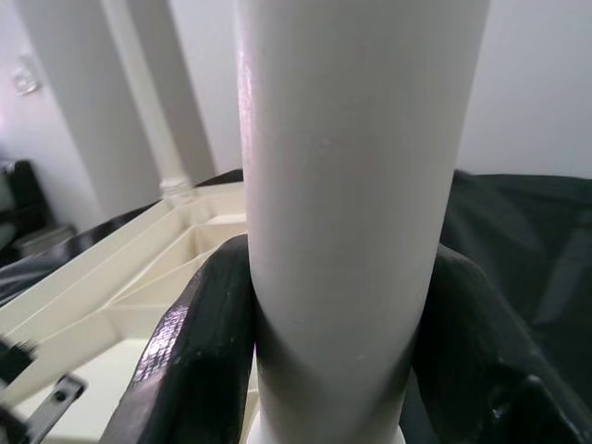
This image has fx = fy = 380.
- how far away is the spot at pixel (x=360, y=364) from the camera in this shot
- Approximately 2.5 in.
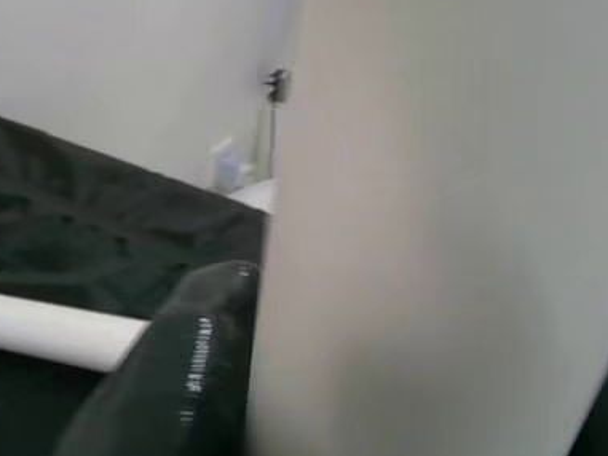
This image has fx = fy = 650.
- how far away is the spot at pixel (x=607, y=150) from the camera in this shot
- Approximately 2.1 in.
